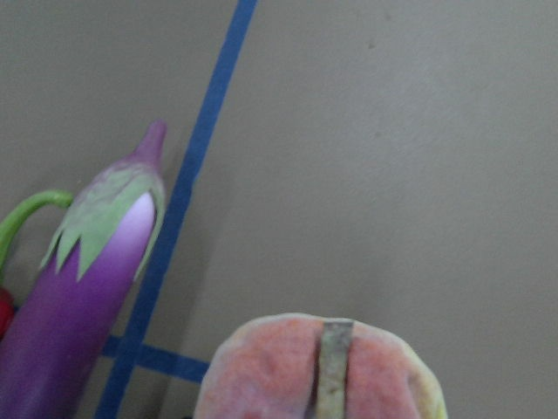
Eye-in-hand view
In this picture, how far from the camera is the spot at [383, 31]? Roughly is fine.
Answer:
That's 25 cm.
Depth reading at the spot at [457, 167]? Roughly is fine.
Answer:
Roughly 24 cm.
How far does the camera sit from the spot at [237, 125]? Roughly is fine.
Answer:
That's 23 cm.
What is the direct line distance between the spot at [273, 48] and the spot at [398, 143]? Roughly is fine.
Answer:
Approximately 9 cm.
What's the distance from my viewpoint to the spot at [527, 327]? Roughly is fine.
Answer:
Estimated at 22 cm.
